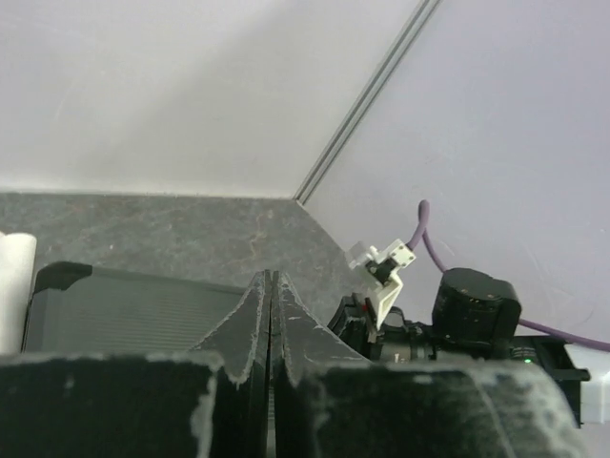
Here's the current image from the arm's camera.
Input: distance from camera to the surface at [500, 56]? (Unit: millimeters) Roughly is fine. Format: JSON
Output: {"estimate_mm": 802}
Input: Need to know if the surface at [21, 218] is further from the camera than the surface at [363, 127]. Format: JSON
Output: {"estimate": false}
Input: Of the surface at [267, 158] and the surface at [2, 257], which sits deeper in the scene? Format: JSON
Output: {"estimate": "surface at [267, 158]"}
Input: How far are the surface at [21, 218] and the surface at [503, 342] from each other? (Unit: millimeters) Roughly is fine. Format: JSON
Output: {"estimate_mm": 602}
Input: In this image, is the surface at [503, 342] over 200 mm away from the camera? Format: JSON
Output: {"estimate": true}
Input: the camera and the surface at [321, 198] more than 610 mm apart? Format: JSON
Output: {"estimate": true}
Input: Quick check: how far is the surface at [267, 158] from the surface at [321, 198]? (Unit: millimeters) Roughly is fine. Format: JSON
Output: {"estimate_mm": 212}
